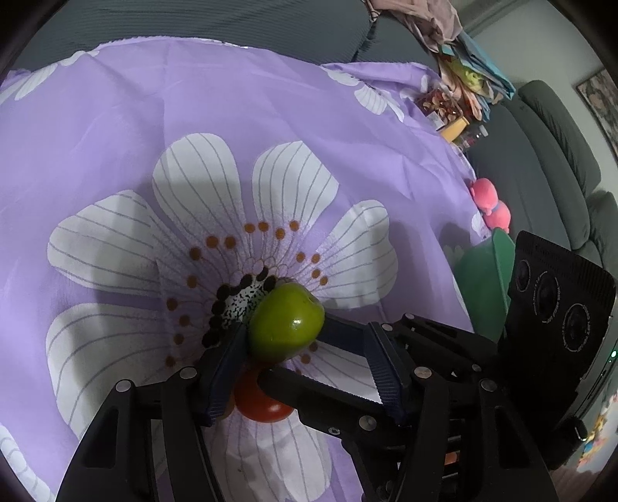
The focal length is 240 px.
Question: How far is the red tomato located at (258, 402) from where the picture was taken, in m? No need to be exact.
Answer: 0.10

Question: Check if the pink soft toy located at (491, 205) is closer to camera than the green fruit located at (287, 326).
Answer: No.

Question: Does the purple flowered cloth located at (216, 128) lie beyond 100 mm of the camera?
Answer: Yes.

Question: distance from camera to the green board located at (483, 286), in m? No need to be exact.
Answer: 0.20

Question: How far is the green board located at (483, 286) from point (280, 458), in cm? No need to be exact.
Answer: 24

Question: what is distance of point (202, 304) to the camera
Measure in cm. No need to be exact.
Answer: 11

